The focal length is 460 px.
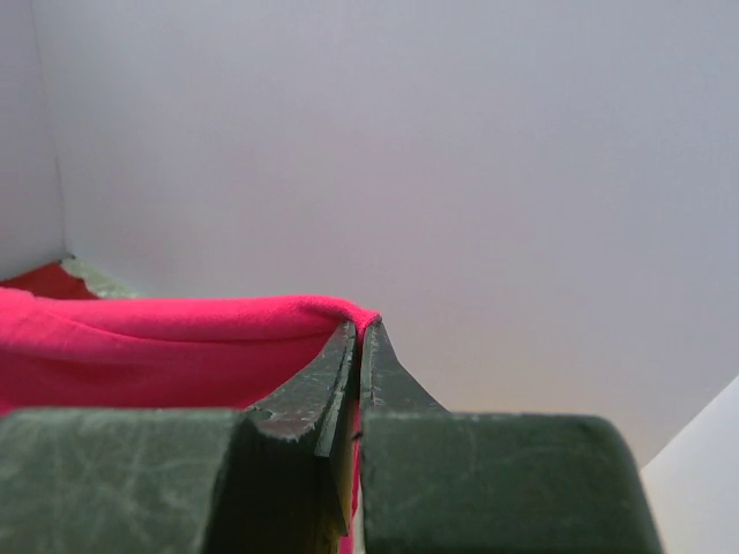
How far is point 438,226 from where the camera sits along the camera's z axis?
24.71 inches

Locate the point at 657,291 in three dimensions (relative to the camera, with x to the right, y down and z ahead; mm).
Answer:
(335, 20, 540)

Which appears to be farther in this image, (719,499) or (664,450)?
(664,450)

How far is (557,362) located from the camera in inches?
24.90

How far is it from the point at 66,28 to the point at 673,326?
1.044 m

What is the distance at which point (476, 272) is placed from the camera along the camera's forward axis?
2.068 feet

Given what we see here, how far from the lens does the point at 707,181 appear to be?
1.557 feet

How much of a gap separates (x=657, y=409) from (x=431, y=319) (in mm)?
325

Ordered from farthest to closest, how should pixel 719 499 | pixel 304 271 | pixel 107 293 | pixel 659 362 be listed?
pixel 107 293
pixel 304 271
pixel 659 362
pixel 719 499

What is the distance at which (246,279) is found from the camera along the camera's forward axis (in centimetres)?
82.8

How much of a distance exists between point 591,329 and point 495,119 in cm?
29.7

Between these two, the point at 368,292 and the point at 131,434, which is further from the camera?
the point at 368,292

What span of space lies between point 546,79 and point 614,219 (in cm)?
18.0

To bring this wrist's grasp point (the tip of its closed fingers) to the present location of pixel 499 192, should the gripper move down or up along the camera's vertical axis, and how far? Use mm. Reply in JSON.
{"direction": "up", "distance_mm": 122}

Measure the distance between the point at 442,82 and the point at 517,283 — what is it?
27.5 cm

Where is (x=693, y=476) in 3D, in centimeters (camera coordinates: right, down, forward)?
(37.1, 23.8, 52.9)

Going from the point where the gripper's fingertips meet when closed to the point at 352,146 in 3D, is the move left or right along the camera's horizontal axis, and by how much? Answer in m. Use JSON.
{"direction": "left", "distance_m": 0.031}

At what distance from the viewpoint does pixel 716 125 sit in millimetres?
452

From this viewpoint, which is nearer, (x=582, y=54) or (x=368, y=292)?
(x=582, y=54)

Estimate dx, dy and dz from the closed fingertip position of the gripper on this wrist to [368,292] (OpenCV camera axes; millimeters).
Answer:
(-10, 10, 573)

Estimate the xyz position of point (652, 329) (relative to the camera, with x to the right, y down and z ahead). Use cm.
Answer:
(34.1, 6.8, 56.0)

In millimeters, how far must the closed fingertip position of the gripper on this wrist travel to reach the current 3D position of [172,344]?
64

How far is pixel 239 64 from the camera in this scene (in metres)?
0.658

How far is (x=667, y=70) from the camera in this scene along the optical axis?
45.0 centimetres

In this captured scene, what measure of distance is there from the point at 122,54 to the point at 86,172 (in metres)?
0.279

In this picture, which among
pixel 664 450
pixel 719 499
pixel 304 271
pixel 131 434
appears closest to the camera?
pixel 131 434

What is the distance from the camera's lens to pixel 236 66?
661 mm
